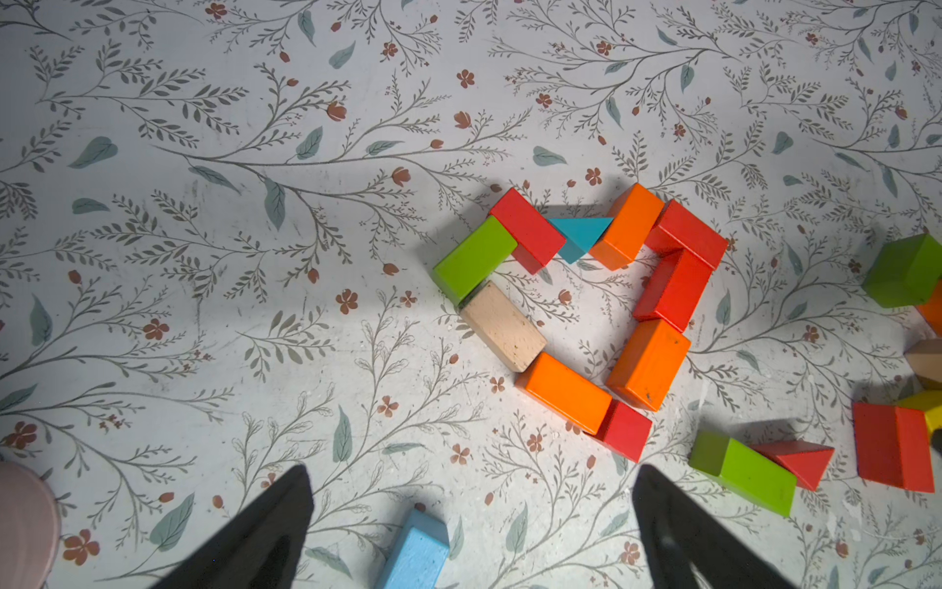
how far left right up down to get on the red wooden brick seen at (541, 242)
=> Needs 5 cm right and 1 cm up to point at the red wooden brick seen at (541, 242).
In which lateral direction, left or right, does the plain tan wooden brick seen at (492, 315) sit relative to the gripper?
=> right
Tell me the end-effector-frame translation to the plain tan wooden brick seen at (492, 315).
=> In the end effector's own frame, reaching the plain tan wooden brick seen at (492, 315) takes a move of 2 cm right, 3 cm down and 14 cm forward.
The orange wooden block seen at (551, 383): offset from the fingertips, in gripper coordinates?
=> The fingertips will meet the orange wooden block seen at (551, 383) after a gripper-frame move of 6 cm right, 7 cm down and 12 cm forward.
